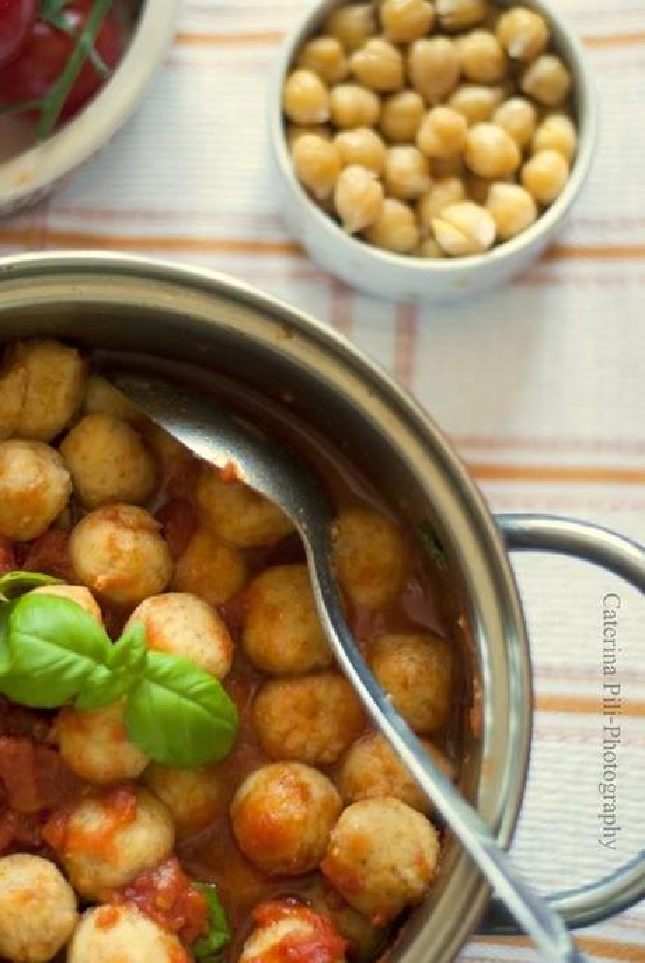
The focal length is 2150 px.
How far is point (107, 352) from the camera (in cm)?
43.7
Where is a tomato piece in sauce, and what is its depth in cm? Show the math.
Position in the image: (168, 900)
Edges: (136, 878), (206, 927)
Apparent size = √((206 − 136)² + (927 − 878)²) = 85 px
Actual size ≈ 1.6 cm
Depth = focal length × actual size / apparent size = 2150 × 1.6 / 85 = 40.5 cm
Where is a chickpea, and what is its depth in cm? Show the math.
Position in the image: (358, 198)
Edges: (356, 233), (359, 167)
Apparent size = √((359 − 356)² + (233 − 167)²) = 66 px
Actual size ≈ 1.4 cm
Depth = focal length × actual size / apparent size = 2150 × 1.4 / 66 = 45.6 cm
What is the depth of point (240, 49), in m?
0.49
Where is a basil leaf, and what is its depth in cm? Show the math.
Position in the image: (180, 714)
Edges: (145, 670), (219, 759)
Apparent size = √((219 − 145)² + (759 − 670)²) = 116 px
Actual size ≈ 2.2 cm
Depth = focal length × actual size / apparent size = 2150 × 2.2 / 116 = 40.8 cm
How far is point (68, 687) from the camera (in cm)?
39.8
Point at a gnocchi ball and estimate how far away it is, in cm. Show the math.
Position in the image: (382, 857)
Edges: (376, 924), (387, 796)
Apparent size = √((387 − 376)² + (924 − 796)²) = 128 px
Actual size ≈ 2.4 cm
Depth = focal length × actual size / apparent size = 2150 × 2.4 / 128 = 40.3 cm
